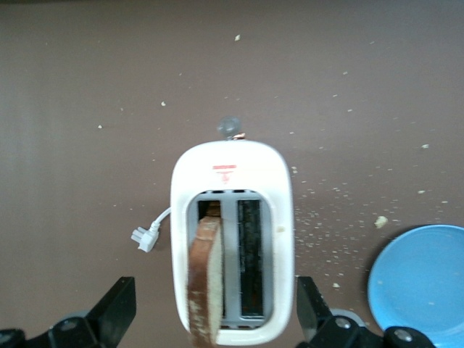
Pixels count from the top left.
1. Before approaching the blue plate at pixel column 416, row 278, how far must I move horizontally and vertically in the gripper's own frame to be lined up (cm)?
29.1 cm right, 11.8 cm down
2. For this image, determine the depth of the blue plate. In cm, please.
42.9 cm
